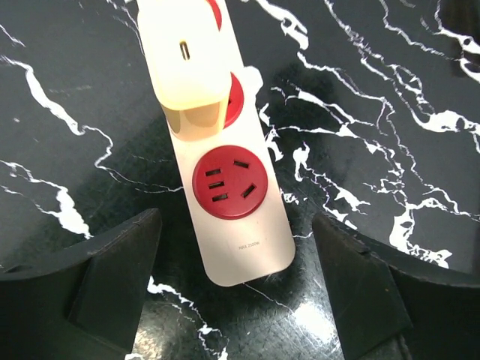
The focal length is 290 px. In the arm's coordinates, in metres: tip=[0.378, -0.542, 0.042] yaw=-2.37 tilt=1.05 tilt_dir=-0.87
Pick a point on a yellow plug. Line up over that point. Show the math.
Yellow plug: at (187, 64)
Spot straight below the gripper: (237, 220)
Error right in the image ~ -0.025 m
Error up in the image ~ 0.051 m
Image right, in the arm's axes = (cos(yaw), sin(yaw)) = (cos(-2.37), sin(-2.37)) = (-0.717, -0.697)
Image up, in the arm's axes = (-sin(yaw), cos(yaw)) = (0.697, -0.717)
Move = error right * image right + error up * image up = -0.025 * (-0.717, -0.697) + 0.051 * (0.697, -0.717) = (0.053, -0.019) m
Target = tip + move = (0.378, -0.542) + (0.053, -0.019) = (0.431, -0.561) m
Length of the move = sqrt(0.053**2 + (-0.019)**2) = 0.056 m
Lined up already (within 0.02 m)? 0.056 >= 0.02, so no
